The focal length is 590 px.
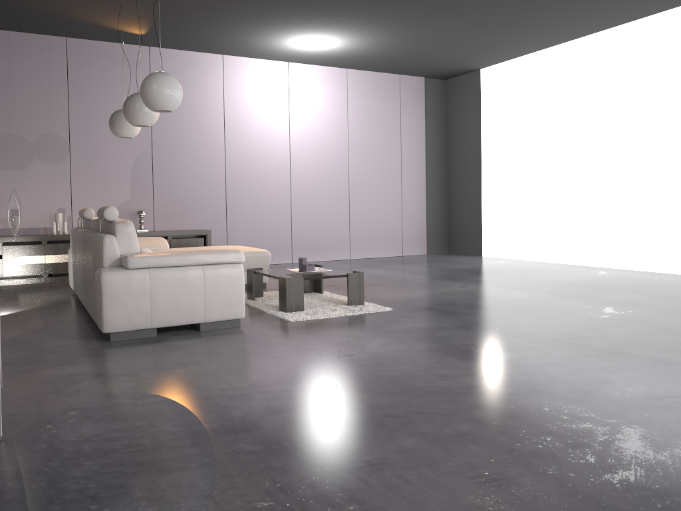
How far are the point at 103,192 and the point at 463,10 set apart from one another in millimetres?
4951

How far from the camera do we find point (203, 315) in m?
3.94

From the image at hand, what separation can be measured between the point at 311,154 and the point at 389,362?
6.18 m

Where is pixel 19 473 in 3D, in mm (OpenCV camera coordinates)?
(-1006, 774, 1846)

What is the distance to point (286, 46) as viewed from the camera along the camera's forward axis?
7937 millimetres

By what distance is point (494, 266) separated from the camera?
7.90 metres

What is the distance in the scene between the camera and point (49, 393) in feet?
8.73

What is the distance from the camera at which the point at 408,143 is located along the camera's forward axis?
32.2ft

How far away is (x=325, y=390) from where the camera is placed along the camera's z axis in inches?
103

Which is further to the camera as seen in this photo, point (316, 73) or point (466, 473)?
point (316, 73)

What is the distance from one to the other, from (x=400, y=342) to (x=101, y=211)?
2241 mm

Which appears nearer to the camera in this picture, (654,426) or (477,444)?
(477,444)

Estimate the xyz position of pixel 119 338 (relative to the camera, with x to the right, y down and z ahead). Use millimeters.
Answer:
(-1396, 707, 3719)

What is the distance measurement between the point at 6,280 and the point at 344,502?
6.38 m

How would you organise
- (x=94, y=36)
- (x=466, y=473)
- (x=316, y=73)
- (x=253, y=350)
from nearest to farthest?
(x=466, y=473) → (x=253, y=350) → (x=94, y=36) → (x=316, y=73)

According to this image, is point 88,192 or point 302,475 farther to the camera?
point 88,192

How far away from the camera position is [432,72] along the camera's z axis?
31.6ft

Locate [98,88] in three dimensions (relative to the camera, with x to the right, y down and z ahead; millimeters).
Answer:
(-3088, -1756, 7524)

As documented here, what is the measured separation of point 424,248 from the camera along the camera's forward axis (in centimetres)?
1002

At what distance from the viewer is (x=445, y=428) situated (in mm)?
2156

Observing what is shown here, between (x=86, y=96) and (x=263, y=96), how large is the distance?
7.83 feet

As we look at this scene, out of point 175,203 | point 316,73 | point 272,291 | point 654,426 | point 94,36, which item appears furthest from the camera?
point 316,73

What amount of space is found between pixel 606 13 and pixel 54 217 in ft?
23.1
